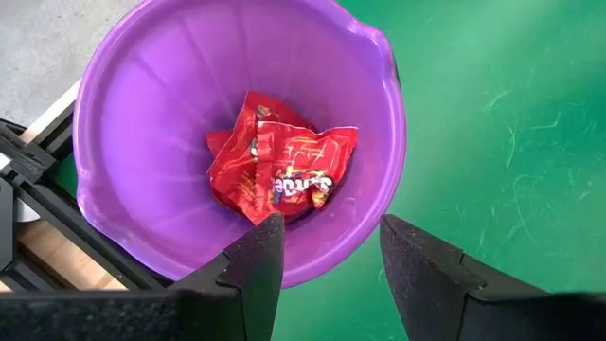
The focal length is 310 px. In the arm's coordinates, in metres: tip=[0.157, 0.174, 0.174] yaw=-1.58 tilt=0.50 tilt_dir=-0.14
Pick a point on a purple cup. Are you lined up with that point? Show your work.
Purple cup: at (142, 142)
Spot straight below the gripper: (311, 222)
Offset right in the image: about -0.106 m
Offset up in the image: about 0.050 m
Image right, in the arm's axes = (cos(yaw), sin(yaw)) = (cos(-1.58), sin(-1.58)) = (-0.009, -1.000)
Image up, in the arm's axes = (-sin(yaw), cos(yaw)) = (1.000, -0.009)
Move = offset right * image right + offset up * image up = -0.106 * (-0.009, -1.000) + 0.050 * (1.000, -0.009) = (0.051, 0.106) m
Target = tip + move = (0.157, 0.174) + (0.051, 0.106) = (0.208, 0.280) m
Distance to move = sqrt(0.051^2 + 0.106^2) = 0.118 m
Lined up (within 0.02 m)? 0.118 >= 0.02, so no
